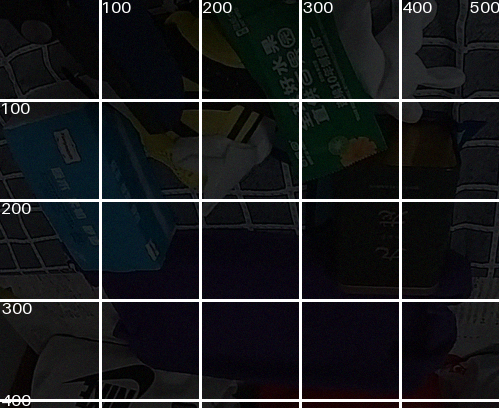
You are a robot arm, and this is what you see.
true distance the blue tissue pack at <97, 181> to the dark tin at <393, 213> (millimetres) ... 210
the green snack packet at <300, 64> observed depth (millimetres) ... 236
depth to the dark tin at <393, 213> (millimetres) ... 284
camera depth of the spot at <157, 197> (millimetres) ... 389
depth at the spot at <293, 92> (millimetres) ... 245
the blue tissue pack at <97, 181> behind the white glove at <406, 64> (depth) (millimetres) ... 99
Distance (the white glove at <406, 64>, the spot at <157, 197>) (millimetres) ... 236
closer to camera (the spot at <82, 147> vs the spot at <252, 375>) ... spot at <82, 147>
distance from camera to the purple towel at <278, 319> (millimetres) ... 485
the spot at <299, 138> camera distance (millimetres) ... 258
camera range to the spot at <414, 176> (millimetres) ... 265
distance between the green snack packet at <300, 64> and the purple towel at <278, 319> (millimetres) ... 317
